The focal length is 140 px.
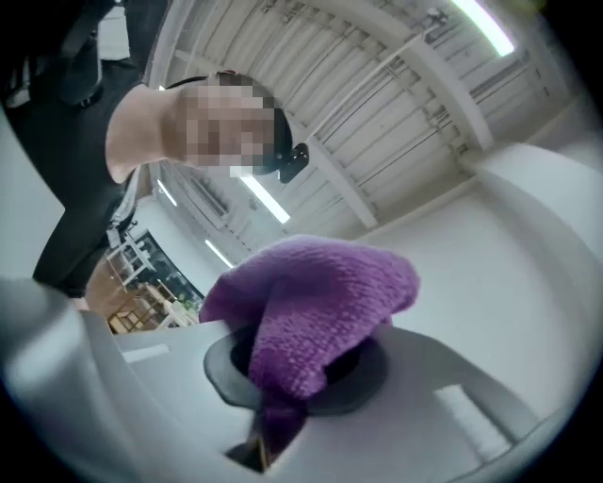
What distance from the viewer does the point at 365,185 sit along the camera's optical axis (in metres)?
1.685

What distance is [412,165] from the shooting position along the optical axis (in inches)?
50.61

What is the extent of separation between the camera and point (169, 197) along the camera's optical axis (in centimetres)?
376.7

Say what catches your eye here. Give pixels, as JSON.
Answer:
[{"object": "cloth", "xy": [312, 302]}]

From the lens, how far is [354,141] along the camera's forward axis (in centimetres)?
142.8

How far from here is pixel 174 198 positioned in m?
3.902

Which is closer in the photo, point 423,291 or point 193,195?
point 423,291

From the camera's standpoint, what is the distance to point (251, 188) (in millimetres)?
1794

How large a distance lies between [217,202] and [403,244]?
380.1 cm

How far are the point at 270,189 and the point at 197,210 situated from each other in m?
2.947

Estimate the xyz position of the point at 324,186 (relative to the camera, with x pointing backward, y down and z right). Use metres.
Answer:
(-1.942, -0.711, 0.336)

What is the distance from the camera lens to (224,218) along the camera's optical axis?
10.785 feet

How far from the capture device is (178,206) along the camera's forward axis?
13.305ft

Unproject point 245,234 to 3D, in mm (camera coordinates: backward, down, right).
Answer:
(-3575, -62, -1432)

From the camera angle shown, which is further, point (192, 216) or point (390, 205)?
point (192, 216)

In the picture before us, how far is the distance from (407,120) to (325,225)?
1.807 m

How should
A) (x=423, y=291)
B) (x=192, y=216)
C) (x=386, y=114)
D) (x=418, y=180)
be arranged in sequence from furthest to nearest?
(x=192, y=216) > (x=418, y=180) > (x=386, y=114) > (x=423, y=291)

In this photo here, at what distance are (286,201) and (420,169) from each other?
6.439 ft
